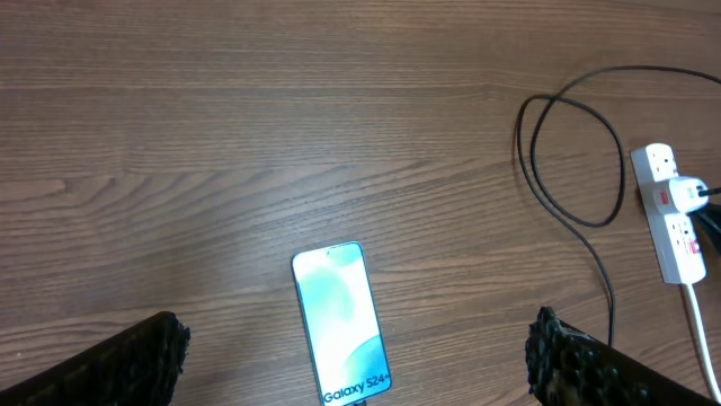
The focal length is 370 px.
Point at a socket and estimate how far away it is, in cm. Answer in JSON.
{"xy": [655, 161], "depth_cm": 53.6}
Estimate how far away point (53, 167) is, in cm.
32.9
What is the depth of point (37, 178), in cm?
32.4
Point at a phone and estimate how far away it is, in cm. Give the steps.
Position in the image: (352, 367)
Endpoints: (307, 332), (376, 317)
Size in the image = sqrt((376 - 307)^2 + (332 - 317)^2) = 71 px
Physical size: about 7.3 cm
Depth = focal length * physical size / size in the image = 370 * 7.3 / 71 = 38.0 cm
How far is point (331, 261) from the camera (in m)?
0.382
